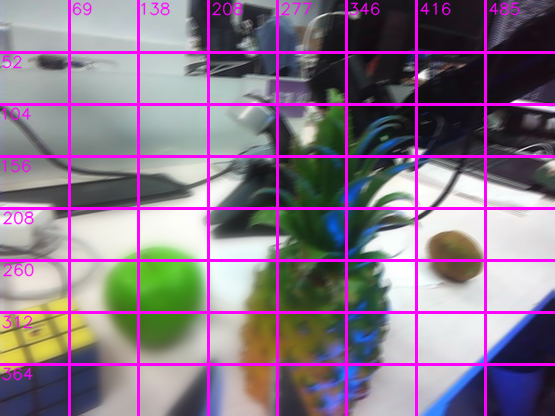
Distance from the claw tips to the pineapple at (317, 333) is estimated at 15.2 cm.
